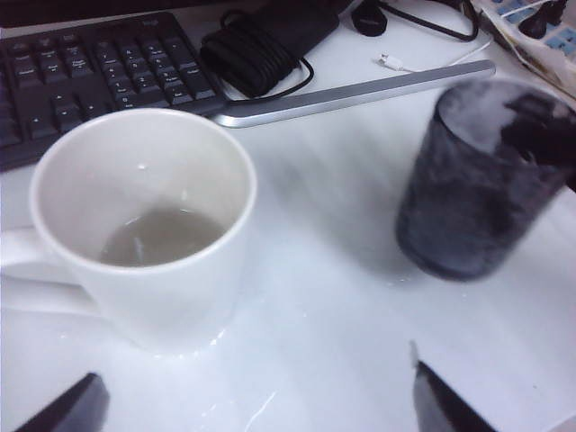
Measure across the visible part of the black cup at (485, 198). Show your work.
Real size ≈ 11.1 cm
Endpoints: (457, 279), (524, 86)
Apparent size = √((524 - 457)² + (279 - 86)²) = 204 px
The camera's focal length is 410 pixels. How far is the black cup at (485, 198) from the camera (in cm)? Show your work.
Depth = focal length × real size / apparent size = 410 × 11.1 / 204 = 22.3 cm
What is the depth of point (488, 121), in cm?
22.1
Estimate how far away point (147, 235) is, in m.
0.243
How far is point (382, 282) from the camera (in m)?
0.292
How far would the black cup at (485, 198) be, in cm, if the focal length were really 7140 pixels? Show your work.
Depth = focal length × real size / apparent size = 7140 × 11.1 / 204 = 388.5 cm
